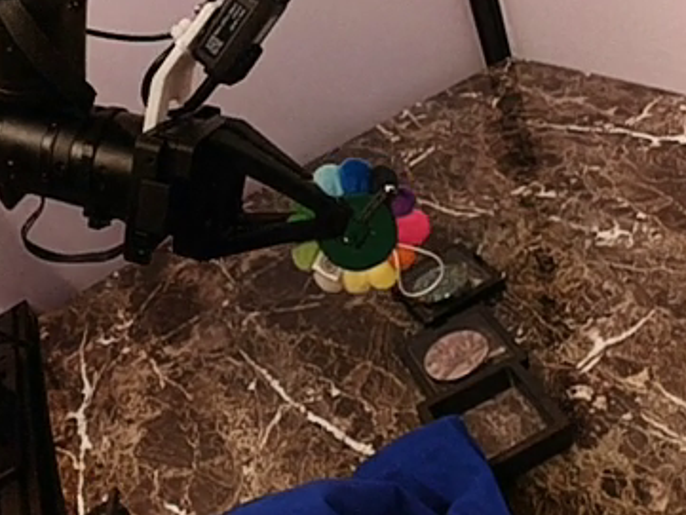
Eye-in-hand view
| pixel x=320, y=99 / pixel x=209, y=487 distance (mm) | 515 |
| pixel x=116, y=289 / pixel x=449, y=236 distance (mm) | 366 |
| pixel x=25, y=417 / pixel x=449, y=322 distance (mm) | 381 |
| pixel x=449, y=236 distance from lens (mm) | 555 |
